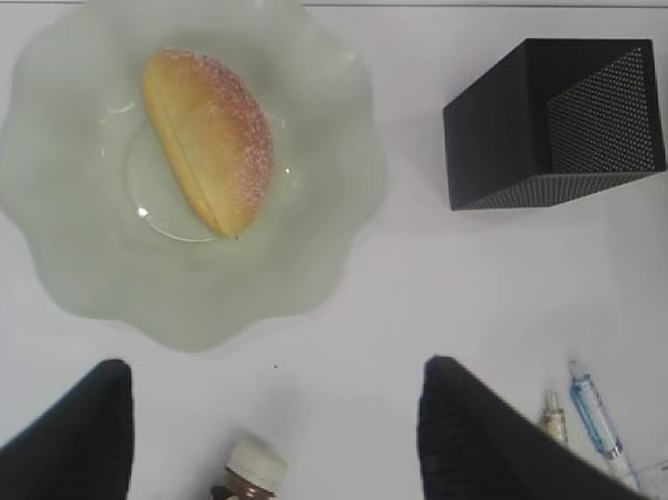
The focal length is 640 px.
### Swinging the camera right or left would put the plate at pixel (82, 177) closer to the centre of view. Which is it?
Left.

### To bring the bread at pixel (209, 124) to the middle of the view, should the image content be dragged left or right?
Right.

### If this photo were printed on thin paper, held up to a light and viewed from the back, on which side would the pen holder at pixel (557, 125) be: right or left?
Left.

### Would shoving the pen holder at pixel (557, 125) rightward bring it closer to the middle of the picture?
No.

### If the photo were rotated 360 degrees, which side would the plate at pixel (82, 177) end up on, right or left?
Left.

